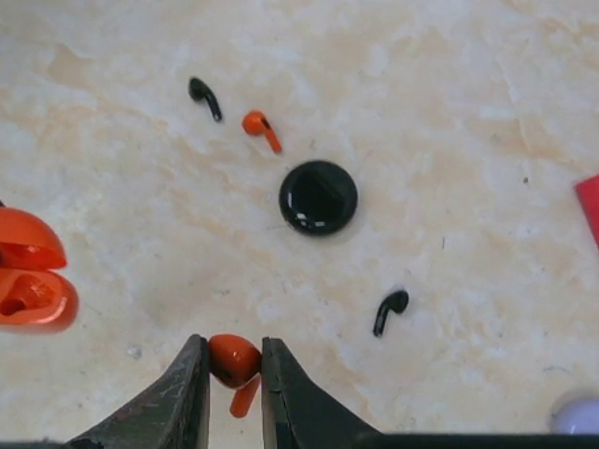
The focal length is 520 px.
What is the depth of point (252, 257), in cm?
32.7
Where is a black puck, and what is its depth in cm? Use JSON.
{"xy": [317, 197], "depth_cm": 31.4}
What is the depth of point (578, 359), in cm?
31.4
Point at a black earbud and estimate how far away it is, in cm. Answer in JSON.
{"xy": [200, 92], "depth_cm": 33.9}
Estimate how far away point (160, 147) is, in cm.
34.1
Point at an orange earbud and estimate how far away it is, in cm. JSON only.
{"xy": [256, 125], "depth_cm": 33.3}
